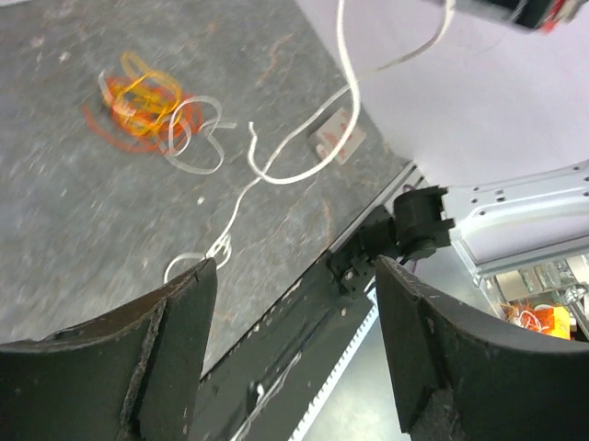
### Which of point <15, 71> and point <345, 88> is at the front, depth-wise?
point <15, 71>

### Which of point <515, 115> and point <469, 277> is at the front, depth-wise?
point <515, 115>

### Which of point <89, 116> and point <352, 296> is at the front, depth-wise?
point <89, 116>

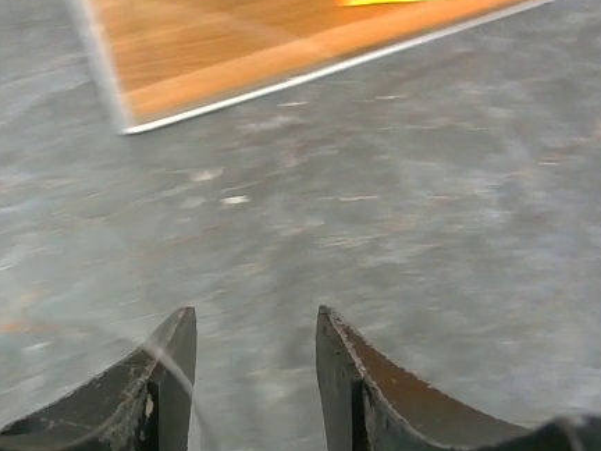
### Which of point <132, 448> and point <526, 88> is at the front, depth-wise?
point <132, 448>

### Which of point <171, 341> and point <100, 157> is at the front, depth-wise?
point <171, 341>

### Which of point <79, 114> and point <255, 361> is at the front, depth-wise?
point <255, 361>

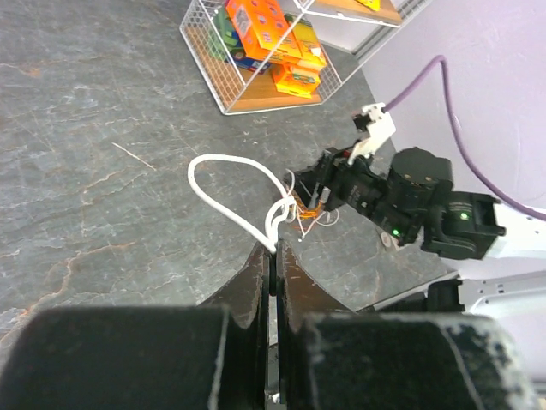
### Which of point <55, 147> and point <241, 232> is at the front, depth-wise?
point <55, 147>

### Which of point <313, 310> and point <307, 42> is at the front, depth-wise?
point <313, 310>

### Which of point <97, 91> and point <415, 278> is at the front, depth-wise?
point <97, 91>

